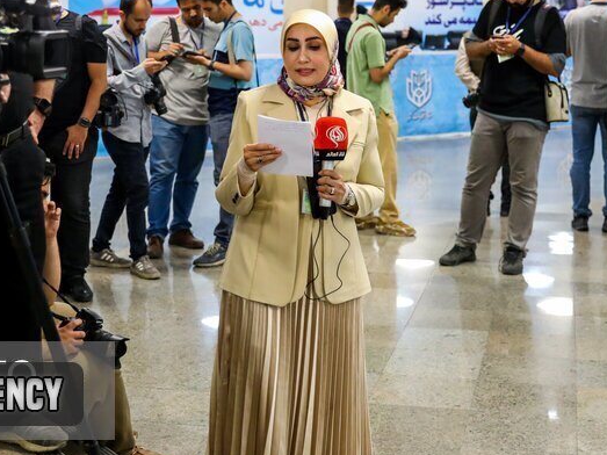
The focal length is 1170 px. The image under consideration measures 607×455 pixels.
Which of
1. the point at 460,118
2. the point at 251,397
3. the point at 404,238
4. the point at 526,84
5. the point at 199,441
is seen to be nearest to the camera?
the point at 251,397

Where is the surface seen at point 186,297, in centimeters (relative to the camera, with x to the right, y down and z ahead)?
(-65, 39, 648)

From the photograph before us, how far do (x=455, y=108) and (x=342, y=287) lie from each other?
43.8 feet

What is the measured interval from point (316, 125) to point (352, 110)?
0.24m

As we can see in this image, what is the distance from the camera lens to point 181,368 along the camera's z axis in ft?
16.8

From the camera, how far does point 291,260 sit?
10.9 feet

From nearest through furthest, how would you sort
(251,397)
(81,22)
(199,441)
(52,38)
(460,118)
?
(52,38)
(251,397)
(199,441)
(81,22)
(460,118)

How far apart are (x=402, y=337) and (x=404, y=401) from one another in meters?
0.99

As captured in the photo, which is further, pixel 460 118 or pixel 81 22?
pixel 460 118

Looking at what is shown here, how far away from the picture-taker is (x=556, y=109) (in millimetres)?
6800

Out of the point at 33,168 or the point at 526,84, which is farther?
the point at 526,84

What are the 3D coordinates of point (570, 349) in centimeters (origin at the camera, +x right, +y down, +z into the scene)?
(124, 57, 547)

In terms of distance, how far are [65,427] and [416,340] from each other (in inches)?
89.9

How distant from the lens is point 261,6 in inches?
901

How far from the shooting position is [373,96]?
327 inches

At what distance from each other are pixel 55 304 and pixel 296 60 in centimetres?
129

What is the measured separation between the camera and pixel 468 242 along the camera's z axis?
7397mm

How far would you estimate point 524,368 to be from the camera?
517cm

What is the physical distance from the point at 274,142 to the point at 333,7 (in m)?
13.4

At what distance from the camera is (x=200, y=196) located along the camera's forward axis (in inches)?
406

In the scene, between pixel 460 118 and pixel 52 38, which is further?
pixel 460 118

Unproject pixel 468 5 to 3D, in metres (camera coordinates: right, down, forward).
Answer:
(3.79, -5.12, 26.71)

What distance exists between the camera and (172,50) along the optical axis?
7238 millimetres
